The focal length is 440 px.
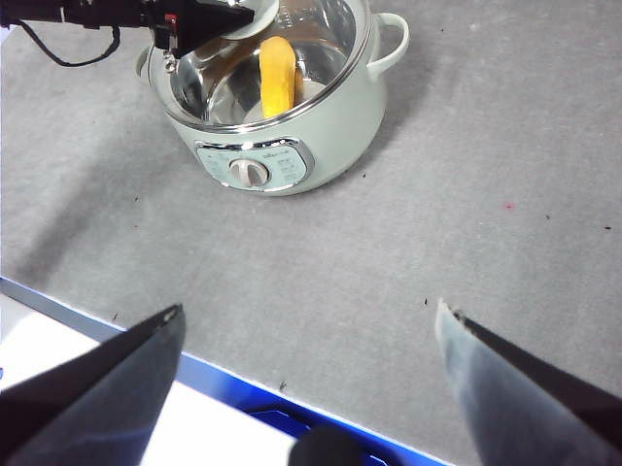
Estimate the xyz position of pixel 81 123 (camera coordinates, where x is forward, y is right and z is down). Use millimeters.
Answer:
(664, -358, -163)

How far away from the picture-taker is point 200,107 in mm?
512

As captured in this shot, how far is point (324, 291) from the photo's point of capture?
18.10 inches

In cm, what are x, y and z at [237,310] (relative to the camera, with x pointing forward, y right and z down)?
(47.3, -8.8, 8.5)

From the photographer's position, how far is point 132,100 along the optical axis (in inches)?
26.06

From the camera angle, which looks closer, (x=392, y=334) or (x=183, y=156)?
(x=392, y=334)

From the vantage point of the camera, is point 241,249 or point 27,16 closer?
point 27,16

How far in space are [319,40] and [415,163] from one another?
18.7cm

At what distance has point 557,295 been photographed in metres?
0.405

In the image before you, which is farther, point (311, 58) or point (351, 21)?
point (311, 58)

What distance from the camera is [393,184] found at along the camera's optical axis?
1.629ft

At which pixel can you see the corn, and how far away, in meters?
(277, 72), 0.493 meters

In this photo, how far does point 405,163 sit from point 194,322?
0.296 meters

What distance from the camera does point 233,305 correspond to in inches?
18.75

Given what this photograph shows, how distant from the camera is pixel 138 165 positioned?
0.600 m

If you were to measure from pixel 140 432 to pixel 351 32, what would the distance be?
44.6 cm

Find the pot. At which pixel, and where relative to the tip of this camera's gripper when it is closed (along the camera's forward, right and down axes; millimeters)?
(330, 125), offset (302, 11, -133)

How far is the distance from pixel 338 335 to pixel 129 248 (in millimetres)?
286

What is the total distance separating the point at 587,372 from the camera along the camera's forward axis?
0.373m
